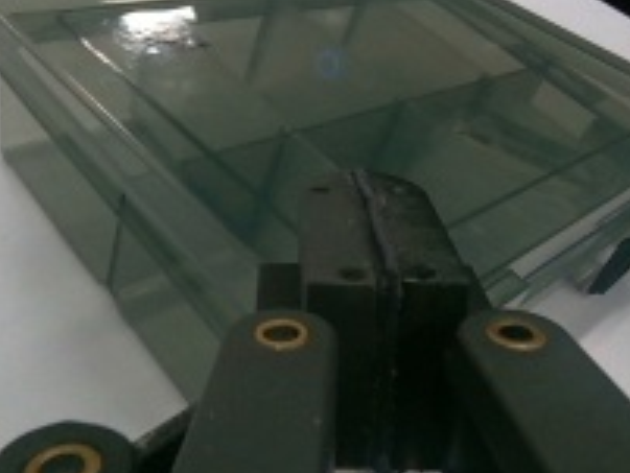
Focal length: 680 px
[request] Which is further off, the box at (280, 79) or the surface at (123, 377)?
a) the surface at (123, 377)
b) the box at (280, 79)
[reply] b
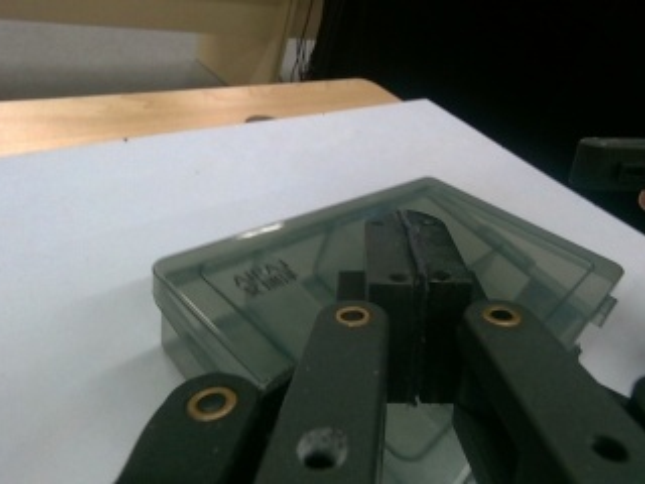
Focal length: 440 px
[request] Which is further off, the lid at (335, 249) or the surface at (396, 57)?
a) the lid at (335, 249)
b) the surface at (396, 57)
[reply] b
